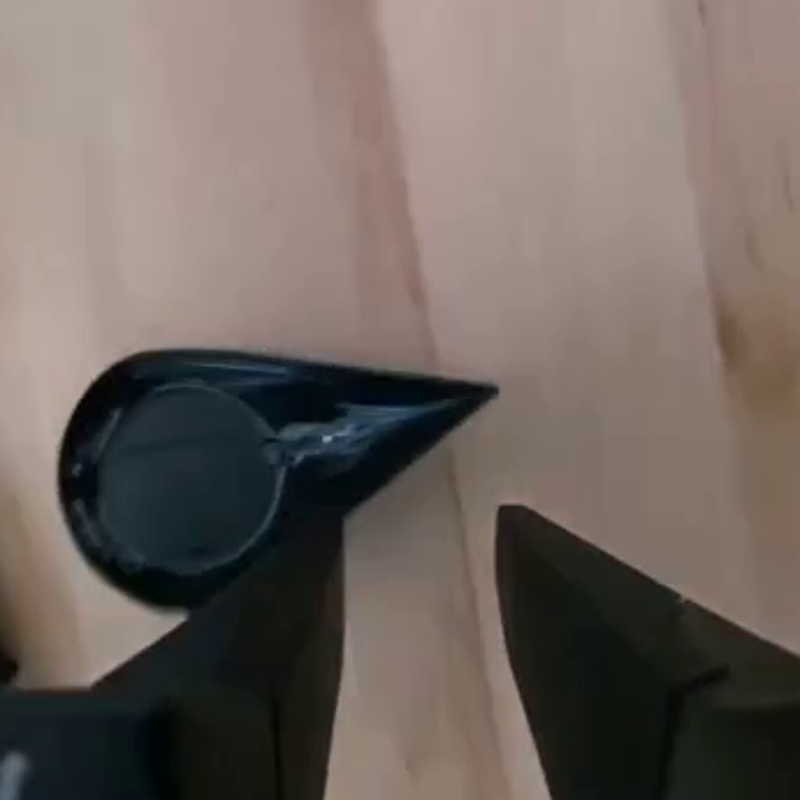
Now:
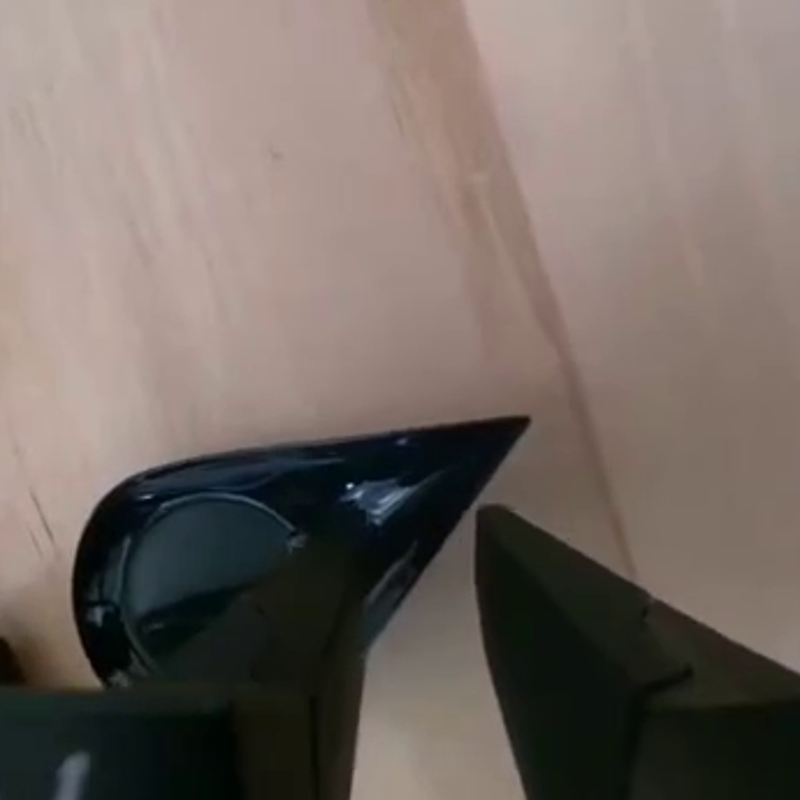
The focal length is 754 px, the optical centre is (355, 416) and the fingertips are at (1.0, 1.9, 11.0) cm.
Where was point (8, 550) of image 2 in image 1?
out of view
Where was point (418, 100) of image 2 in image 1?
[334, 89]
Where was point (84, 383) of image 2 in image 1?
[37, 302]
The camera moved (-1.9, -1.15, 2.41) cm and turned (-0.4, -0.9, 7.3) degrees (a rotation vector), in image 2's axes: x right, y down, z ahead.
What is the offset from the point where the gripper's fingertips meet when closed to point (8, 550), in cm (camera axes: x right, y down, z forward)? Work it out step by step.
Same point in image 1: out of view, so can't triangulate
Depth by eye ~ 15.6 cm
Right of the camera = (x - centre x) * depth / focal length = (8 - 355) * 15.6 / 754 = -7.2 cm
Down from the camera = (y - centre y) * depth / focal length = (550 - 416) * 15.6 / 754 = 2.8 cm
From the fingertips = (right, down, depth) - fingertips = (-7.2, 2.8, 15.6) - (1.0, 1.9, 11.0) = (-8.2, 0.9, 4.6) cm
Would closing now pinch that exact spot? no
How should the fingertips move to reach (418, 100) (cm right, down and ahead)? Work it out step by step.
Same point in image 1: (334, 89)
Lens distortion: small
Corrected for the turn = (334, 89) rotated by (0.4, 0.9, -7.3) degrees = (304, 88)
Disparity in x = 304 - 418 = -114 px
Pixels from centre = 304 - 355 = -51 px
Depth = (focal length * move right - pixels from centre * move ahead) / disparity = (754 * (-1.9) - (-51) * 2.41) / (-114) = (-1432.6 - (-122.91)) / (-114) = -1309.69 / (-114) = 11.5 cm
Right of the camera = (x - centre x) * depth / focal length = (418 - 355) * 11.5 / 754 = 1.0 cm
Down from the camera = (y - centre y) * depth / focal length = (100 - 416) * 11.5 / 754 = -4.8 cm
From the fingertips = (right, down, depth) - fingertips = (1.0, -4.8, 11.5) - (1.0, 1.9, 11.0) = (0.0, -6.7, 0.5) cm
Would closing now pinch that exact spot? no
